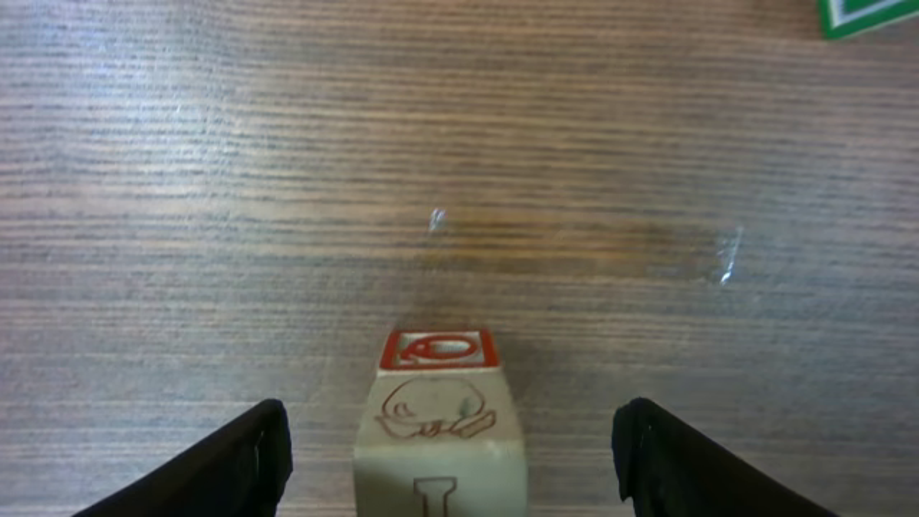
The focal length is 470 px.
Compute the depth of the cube at x=438, y=447 in camera coordinates. (Unit: centimeters) Roughly is fine.

It's about 8 cm away.

